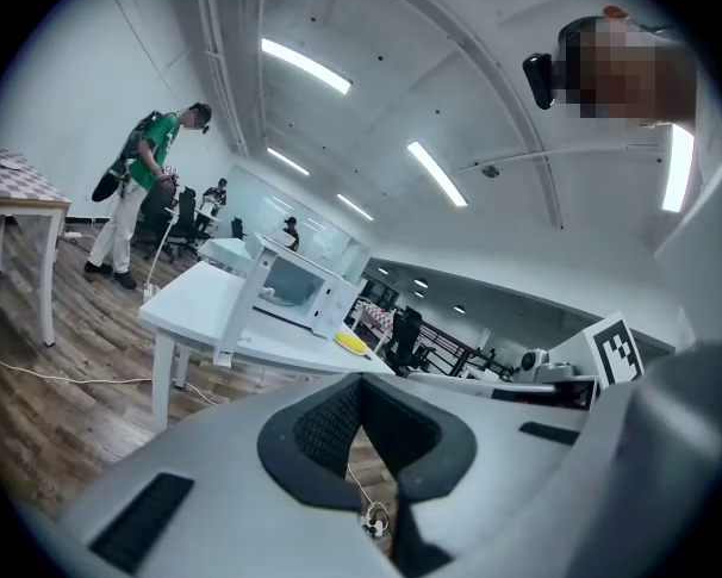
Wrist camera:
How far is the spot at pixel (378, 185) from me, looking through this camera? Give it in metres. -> 4.586 metres
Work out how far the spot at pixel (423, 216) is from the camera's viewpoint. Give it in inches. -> 177.2 inches
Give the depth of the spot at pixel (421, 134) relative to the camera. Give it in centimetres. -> 236.0 centimetres
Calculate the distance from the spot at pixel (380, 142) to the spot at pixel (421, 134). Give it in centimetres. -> 97.6 centimetres
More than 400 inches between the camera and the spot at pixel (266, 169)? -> no
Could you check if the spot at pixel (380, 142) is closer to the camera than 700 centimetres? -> yes
